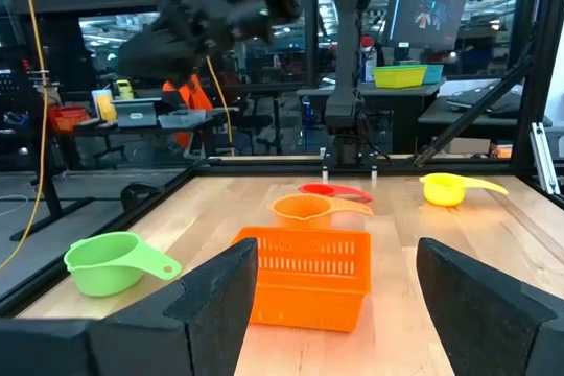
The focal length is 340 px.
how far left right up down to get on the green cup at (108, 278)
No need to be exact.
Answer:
Left: 23 centimetres / down: 17 centimetres
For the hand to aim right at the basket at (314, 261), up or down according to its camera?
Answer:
Down
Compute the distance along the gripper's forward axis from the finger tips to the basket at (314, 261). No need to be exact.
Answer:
26 centimetres
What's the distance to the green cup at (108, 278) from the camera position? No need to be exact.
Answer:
38 centimetres
